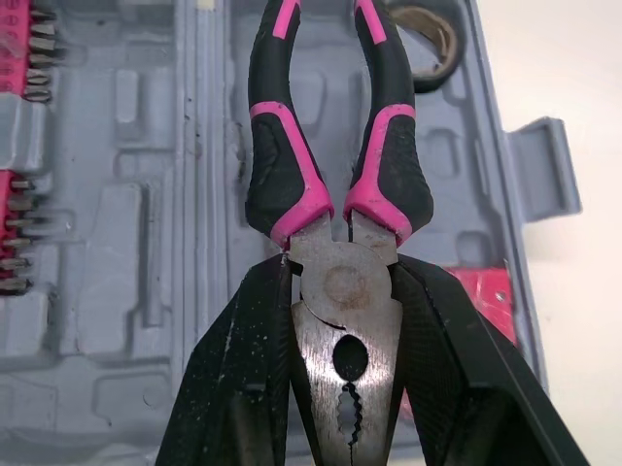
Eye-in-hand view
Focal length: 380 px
Question: From the camera's point of view, is the pliers located at <345, 282> more than 2 inches away? Answer yes or no.
Answer: Yes.

Question: How far away from the viewer does the tape roll located at <428, 34> sit, in inches?
Answer: ~7.0 inches.

Question: What's the depth of the point at <346, 448> in this frame, in inches?
Answer: ~2.8 inches.

Question: Which is closest to the camera between the point at <419, 368> and the point at <221, 205>?
Answer: The point at <419, 368>.

Question: Distance from camera to the point at <106, 259> minus distance to the point at <327, 286>: what is it, in inches?
Answer: ~2.2 inches.

Question: How far is the point at <234, 155> from where the picture was taken, in inches?
Answer: ~6.1 inches.

